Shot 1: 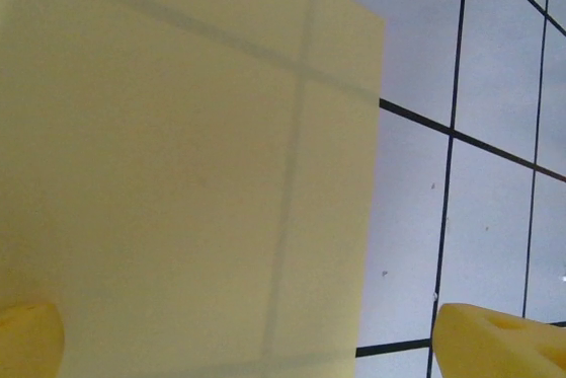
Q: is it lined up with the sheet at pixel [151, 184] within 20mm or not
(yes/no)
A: No
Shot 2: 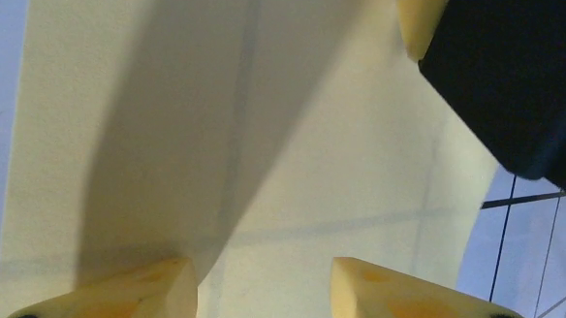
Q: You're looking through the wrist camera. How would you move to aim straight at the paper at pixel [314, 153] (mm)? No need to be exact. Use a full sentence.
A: The alignment correction needed for the paper at pixel [314, 153] in the gripper's frame is 16mm to the right and 17mm up.
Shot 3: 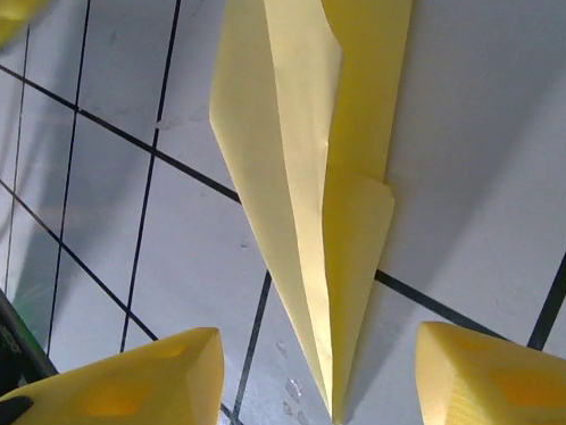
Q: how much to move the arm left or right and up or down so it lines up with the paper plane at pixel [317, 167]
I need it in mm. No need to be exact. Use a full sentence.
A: The in-plane displacement between the gripper axis and the paper plane at pixel [317, 167] amounts to 2mm to the right and 7mm up.
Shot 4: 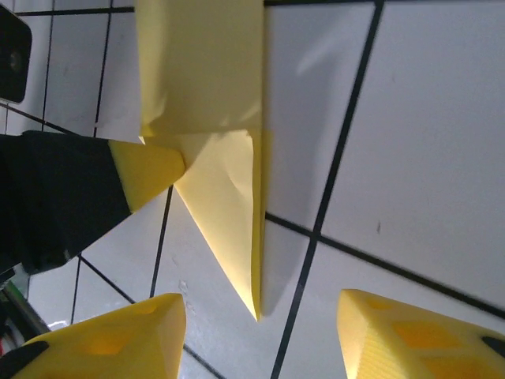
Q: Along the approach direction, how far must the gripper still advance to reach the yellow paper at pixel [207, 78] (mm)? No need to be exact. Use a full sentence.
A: Measured along the approach axis, the fingertips are short of the yellow paper at pixel [207, 78] by 118mm.
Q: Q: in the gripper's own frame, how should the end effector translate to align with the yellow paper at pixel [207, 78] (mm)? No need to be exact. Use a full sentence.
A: Relative to where the gripper currently aims, the yellow paper at pixel [207, 78] lies 28mm to the left and 52mm up.
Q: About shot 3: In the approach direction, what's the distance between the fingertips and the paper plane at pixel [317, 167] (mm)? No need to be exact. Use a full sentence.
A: Measured along the approach axis, the fingertips are short of the paper plane at pixel [317, 167] by 76mm.
